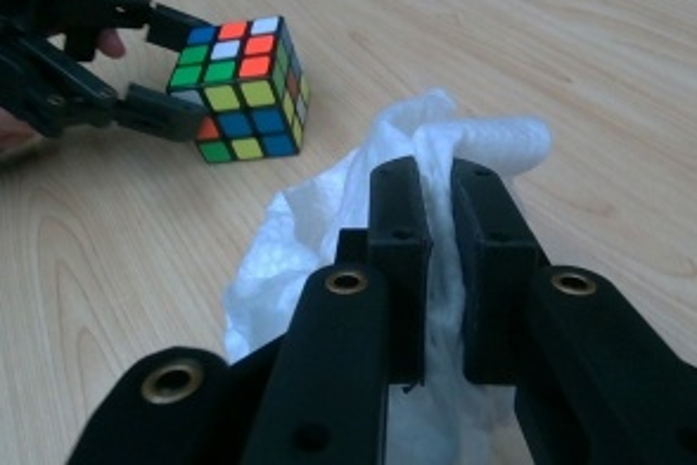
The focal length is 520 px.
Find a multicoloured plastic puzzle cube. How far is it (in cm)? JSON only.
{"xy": [238, 72], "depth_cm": 25.6}
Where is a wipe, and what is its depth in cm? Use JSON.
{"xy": [446, 413], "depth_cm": 9.3}
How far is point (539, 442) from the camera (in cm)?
7.0
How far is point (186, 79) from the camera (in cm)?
25.9
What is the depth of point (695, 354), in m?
0.190
